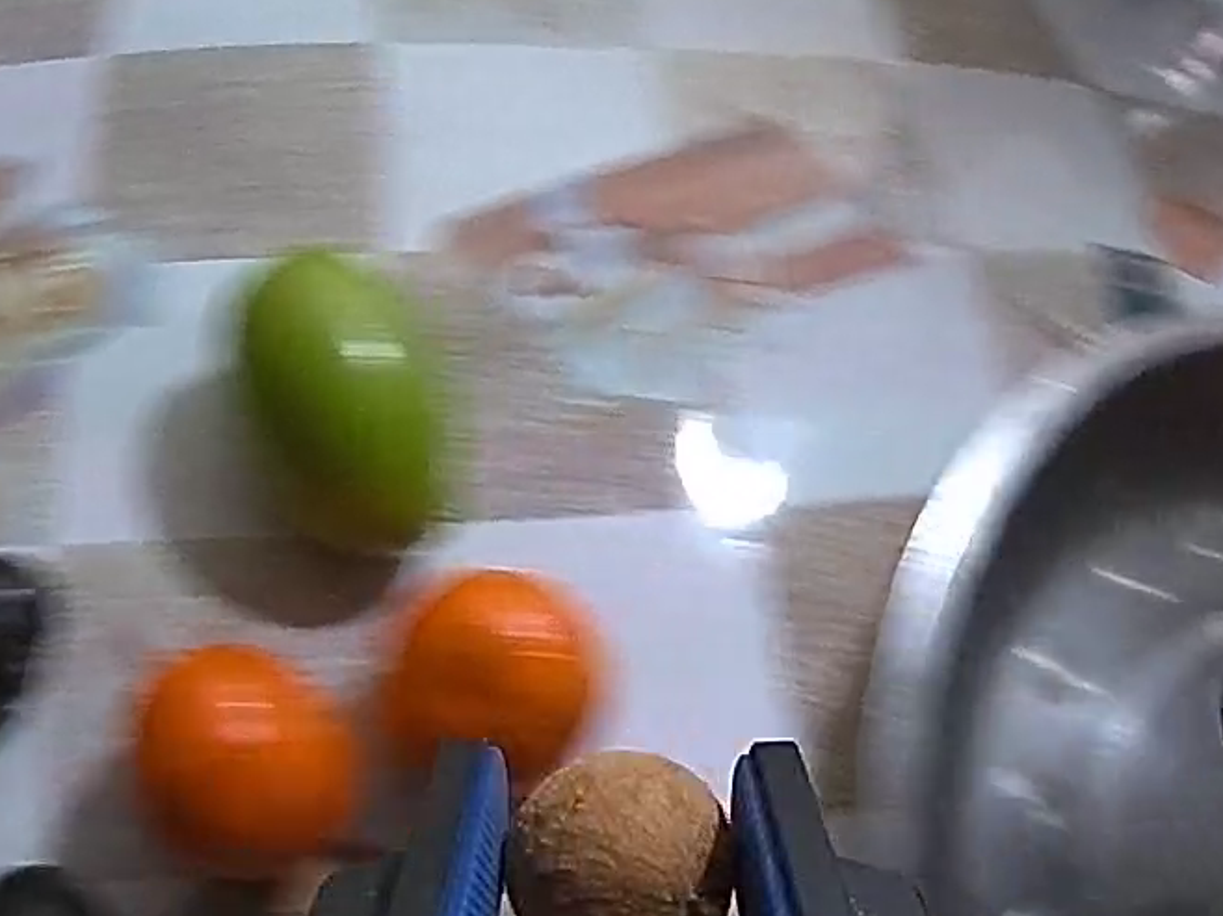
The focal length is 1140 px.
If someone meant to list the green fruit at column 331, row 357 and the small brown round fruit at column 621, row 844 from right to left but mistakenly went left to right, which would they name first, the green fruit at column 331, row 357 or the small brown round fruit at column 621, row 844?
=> the green fruit
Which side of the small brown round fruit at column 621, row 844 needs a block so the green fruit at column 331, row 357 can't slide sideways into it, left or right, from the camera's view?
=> left
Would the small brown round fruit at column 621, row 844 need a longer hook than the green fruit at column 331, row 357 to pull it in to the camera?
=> no
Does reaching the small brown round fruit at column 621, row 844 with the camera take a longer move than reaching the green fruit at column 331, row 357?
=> no
